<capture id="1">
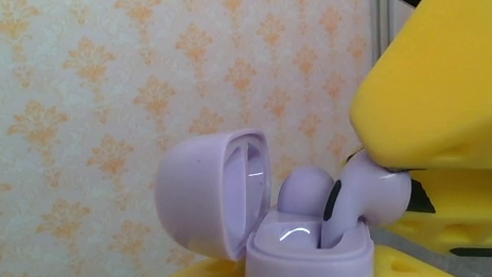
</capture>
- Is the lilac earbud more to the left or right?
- right
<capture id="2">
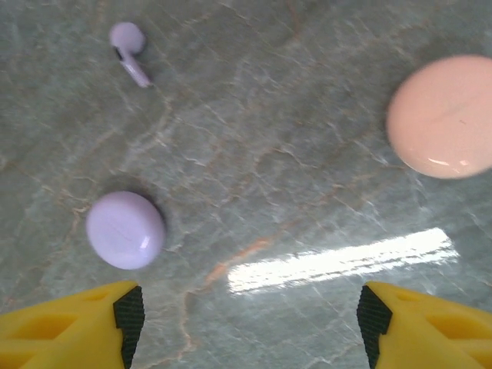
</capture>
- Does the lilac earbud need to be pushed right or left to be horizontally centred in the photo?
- right
